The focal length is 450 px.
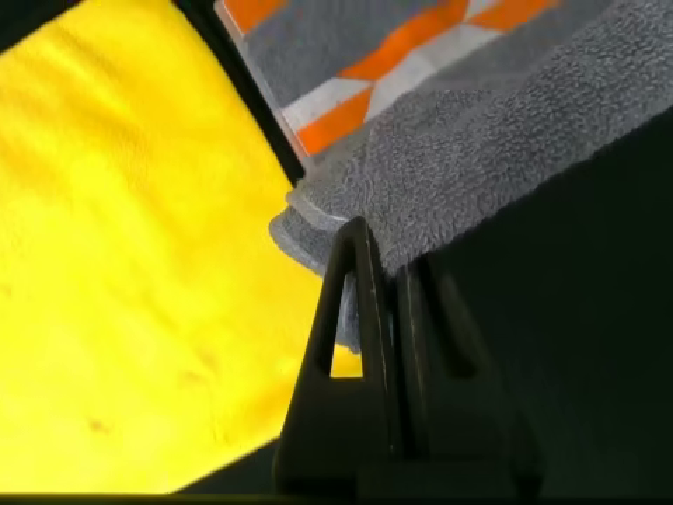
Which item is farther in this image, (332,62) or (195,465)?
(195,465)

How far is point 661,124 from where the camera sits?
0.248m

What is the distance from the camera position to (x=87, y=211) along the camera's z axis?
26.7 centimetres

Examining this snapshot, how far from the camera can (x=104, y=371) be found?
0.278 metres

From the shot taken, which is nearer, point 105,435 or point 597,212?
point 597,212

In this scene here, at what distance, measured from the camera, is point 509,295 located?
264 millimetres

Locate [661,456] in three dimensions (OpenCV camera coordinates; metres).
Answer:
(0.195, 0.123, 0.269)

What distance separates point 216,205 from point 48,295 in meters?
0.119

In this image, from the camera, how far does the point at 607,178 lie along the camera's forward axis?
0.252 m

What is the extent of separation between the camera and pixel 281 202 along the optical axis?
0.261 meters

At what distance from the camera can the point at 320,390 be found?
75mm

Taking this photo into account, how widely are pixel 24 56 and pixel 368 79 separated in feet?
0.653

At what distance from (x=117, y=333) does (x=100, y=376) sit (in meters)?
0.030

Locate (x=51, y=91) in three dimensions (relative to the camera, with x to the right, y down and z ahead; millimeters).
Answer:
(-165, -93, 261)

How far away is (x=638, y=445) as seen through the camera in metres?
0.269

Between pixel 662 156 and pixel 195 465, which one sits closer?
pixel 662 156

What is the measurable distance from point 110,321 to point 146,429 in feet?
0.233

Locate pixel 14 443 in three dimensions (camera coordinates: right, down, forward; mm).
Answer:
(-204, 122, 286)

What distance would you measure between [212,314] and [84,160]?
4.60 inches

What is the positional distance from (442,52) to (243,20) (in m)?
0.111

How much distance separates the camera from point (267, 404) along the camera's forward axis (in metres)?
0.274
